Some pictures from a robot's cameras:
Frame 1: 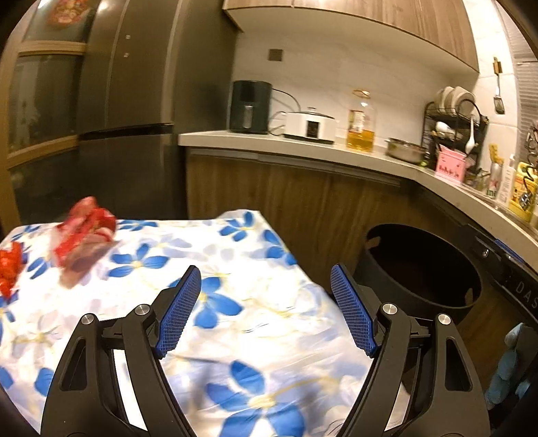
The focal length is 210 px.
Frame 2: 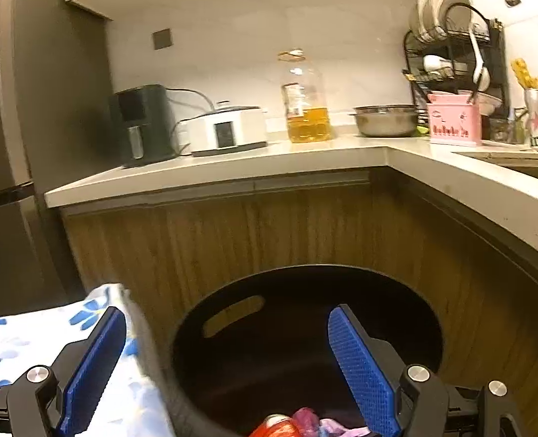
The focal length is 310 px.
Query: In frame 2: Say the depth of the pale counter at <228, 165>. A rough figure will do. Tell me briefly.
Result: The depth is 30 inches.
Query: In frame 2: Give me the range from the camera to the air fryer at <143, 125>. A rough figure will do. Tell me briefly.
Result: It's about 41 inches away.
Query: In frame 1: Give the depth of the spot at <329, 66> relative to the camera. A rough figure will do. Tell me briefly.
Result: Maybe 40 inches.
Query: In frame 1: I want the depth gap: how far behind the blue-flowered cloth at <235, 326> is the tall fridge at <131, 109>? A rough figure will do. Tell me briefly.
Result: Around 17 inches deeper.
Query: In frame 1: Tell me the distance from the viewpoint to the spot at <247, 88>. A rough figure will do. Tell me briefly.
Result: 38 inches, roughly.
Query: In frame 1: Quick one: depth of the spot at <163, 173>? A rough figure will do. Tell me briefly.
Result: 29 inches, roughly.
